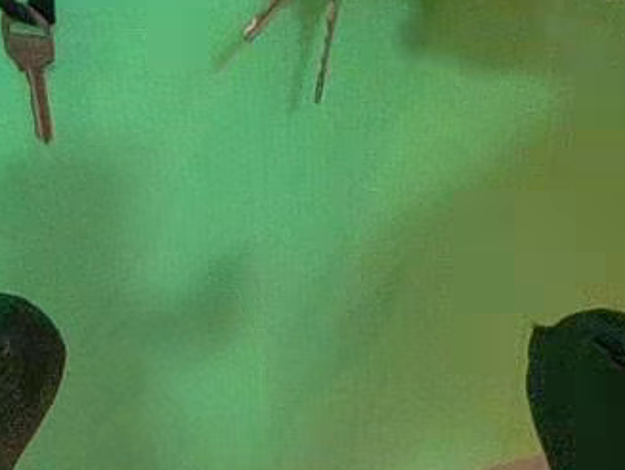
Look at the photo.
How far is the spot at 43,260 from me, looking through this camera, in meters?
0.283 m.
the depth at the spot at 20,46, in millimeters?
238 mm.
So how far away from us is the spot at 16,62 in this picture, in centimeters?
24.1 cm.
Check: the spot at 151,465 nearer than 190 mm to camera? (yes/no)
No.
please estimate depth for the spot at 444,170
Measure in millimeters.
309 mm.
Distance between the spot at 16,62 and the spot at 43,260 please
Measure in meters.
0.077 m.
